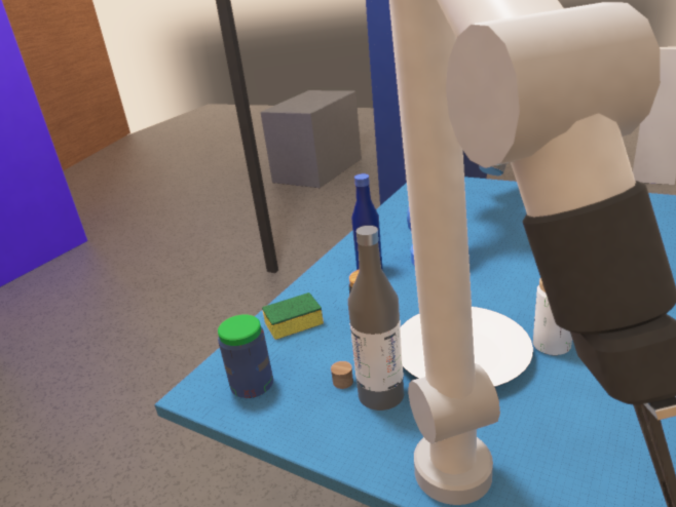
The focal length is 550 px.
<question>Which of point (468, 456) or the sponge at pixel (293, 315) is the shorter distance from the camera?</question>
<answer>Point (468, 456).</answer>
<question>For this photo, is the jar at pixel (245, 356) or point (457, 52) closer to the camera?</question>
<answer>Point (457, 52).</answer>
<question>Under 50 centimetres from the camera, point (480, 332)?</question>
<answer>No.</answer>
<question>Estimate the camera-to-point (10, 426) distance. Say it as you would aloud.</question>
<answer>Two hundred one centimetres.</answer>
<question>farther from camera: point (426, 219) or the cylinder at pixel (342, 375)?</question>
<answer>The cylinder at pixel (342, 375).</answer>
